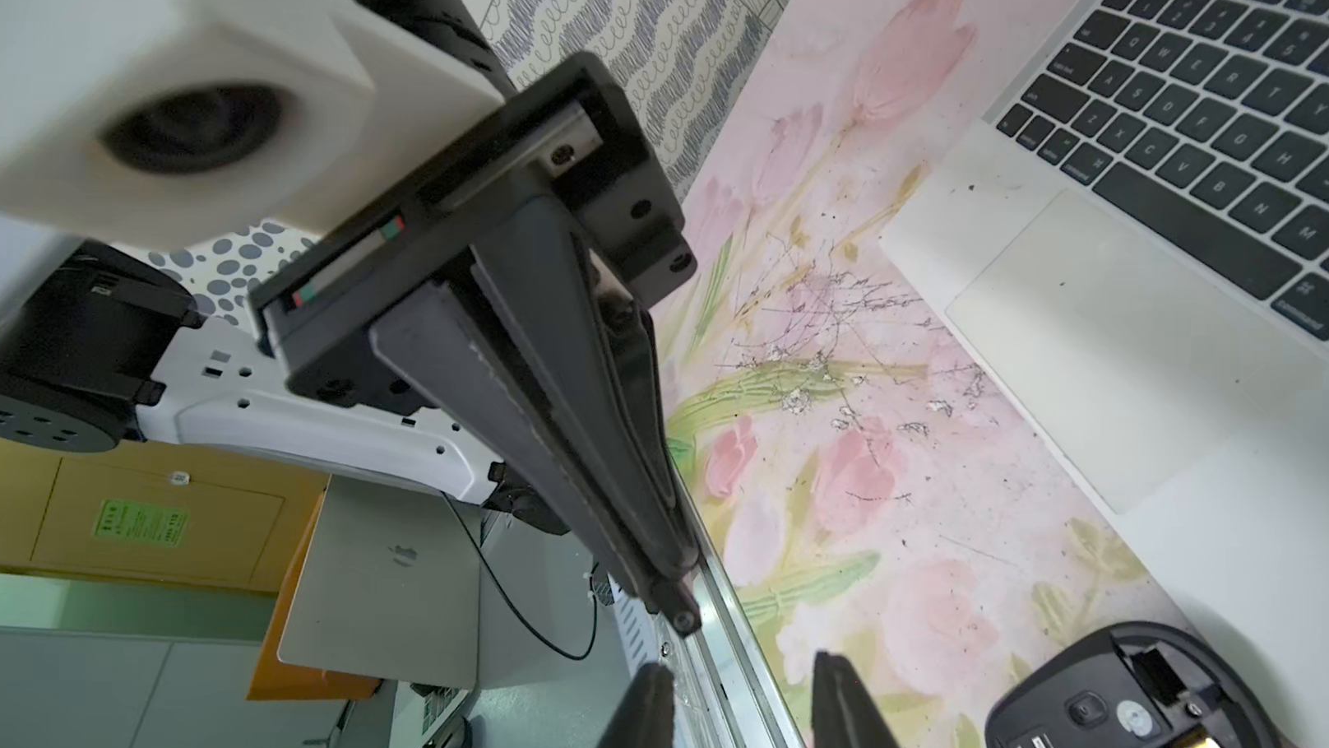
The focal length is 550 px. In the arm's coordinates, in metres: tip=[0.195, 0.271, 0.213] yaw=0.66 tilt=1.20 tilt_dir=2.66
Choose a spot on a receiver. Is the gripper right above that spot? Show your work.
Receiver: at (680, 609)
Where the gripper would land: (1094, 714)
Error right in the image ≈ -0.025 m
Error up in the image ≈ 0.015 m
Image right, in the arm's axes = (cos(yaw), sin(yaw)) = (cos(0.66), sin(0.66)) = (0.790, 0.613)
Image up, in the arm's axes = (-sin(yaw), cos(yaw)) = (-0.613, 0.790)
Move = error right × image right + error up × image up = -0.025 × (0.790, 0.613) + 0.015 × (-0.613, 0.790) = (-0.029, -0.003) m
Goal = tip + move = (0.195, 0.271) + (-0.029, -0.003) = (0.166, 0.268) m
Distance to move = √((-0.029)² + (-0.003)²) = 0.029 m
Lined up (within 0.02 m)? 0.029 ≥ 0.02, so no
